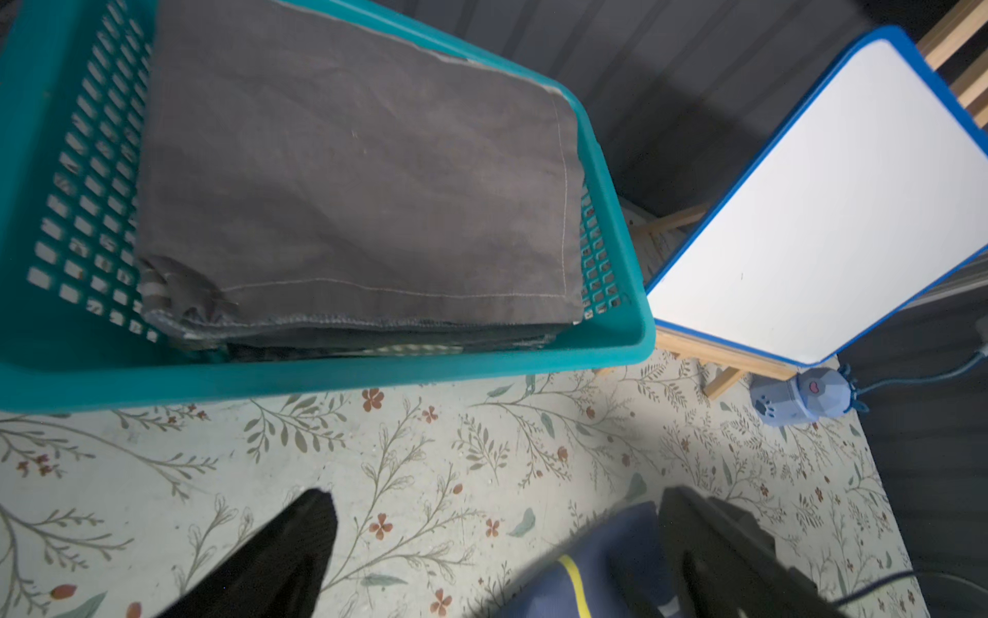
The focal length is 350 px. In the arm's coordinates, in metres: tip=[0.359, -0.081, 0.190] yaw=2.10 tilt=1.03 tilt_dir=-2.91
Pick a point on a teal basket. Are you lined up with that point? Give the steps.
Teal basket: at (84, 357)
Spot straight below the gripper: (378, 504)
Gap right in the picture ≈ -0.142 m
Gap up in the picture ≈ 0.052 m
Picture right, in the arm's axes = (cos(yaw), sin(yaw)) = (cos(2.10), sin(2.10)) = (-0.505, 0.863)
Picture up, in the arm's axes = (-sin(yaw), cos(yaw)) = (-0.863, -0.505)
Move = gap right · picture right + gap up · picture up = -0.142 · (-0.505, 0.863) + 0.052 · (-0.863, -0.505) = (0.027, -0.149) m
Goal = tip + move = (0.359, -0.081) + (0.027, -0.149) = (0.386, -0.230) m
Distance to move = √(0.027² + (-0.149)²) = 0.151 m
Lined up (within 0.02 m)? 0.151 ≥ 0.02, so no
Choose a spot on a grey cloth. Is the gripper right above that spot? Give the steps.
Grey cloth: at (362, 181)
Spot straight below the gripper: (378, 504)
Gap right in the picture ≈ -0.052 m
Gap up in the picture ≈ 0.163 m
Picture right, in the arm's axes = (cos(yaw), sin(yaw)) = (cos(2.10), sin(2.10)) = (-0.505, 0.863)
Picture up, in the arm's axes = (-sin(yaw), cos(yaw)) = (-0.863, -0.505)
Move = gap right · picture right + gap up · picture up = -0.052 · (-0.505, 0.863) + 0.163 · (-0.863, -0.505) = (-0.114, -0.127) m
Goal = tip + move = (0.359, -0.081) + (-0.114, -0.127) = (0.245, -0.208) m
Distance to move = √((-0.114)² + (-0.127)²) = 0.171 m
Lined up (within 0.02 m)? 0.171 ≥ 0.02, so no
